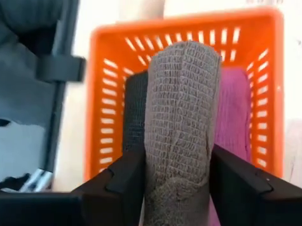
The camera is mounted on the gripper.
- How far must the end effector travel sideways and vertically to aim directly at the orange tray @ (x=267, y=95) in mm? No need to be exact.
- right 52 mm, then up 27 mm
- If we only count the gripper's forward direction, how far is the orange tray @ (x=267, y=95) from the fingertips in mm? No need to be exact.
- 13 mm
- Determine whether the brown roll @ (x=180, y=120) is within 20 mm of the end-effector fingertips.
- no
